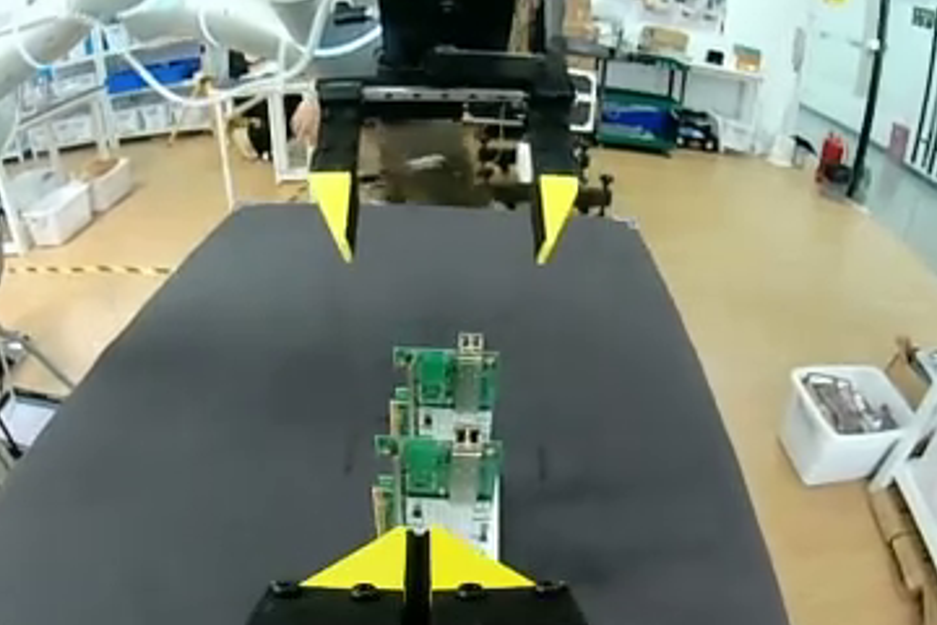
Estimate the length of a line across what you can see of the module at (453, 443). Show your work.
Actual span ≈ 6.5 cm
Endpoints: (374, 442), (499, 445)
Span in pixels = √((499 − 374)² + (445 − 442)²) = 125 px
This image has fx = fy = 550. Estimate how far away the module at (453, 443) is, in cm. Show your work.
Depth = focal length × actual span ÷ span in pixels = 550 × 6.5 ÷ 125 = 28.6 cm
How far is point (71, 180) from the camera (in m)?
2.865
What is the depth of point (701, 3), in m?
3.411
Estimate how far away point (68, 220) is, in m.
2.658
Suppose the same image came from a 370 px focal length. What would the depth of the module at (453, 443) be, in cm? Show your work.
Depth = focal length × actual span ÷ span in pixels = 370 × 6.5 ÷ 125 = 19.2 cm
